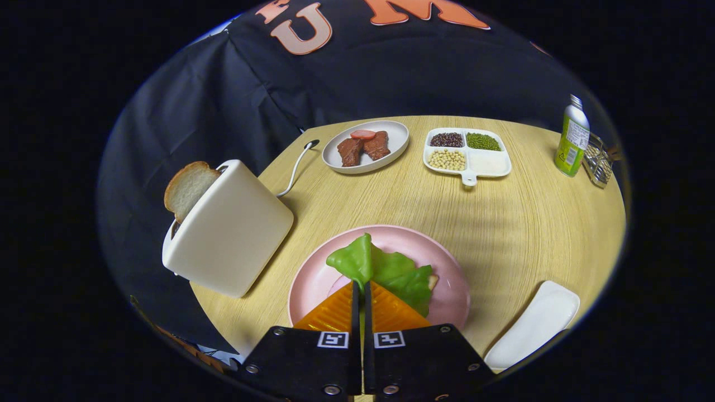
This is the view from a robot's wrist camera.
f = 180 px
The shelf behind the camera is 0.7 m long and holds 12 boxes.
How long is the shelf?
0.7 m

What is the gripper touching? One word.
Lettuce

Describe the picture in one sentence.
A gripper reaches over a pink plate with leafy greens on a wooden table, with a white toaster holding bread, a plate of meat, a divided dish of beans and a green and white bottle around it.

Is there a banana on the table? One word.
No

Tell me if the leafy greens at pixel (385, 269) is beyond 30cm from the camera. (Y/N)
N

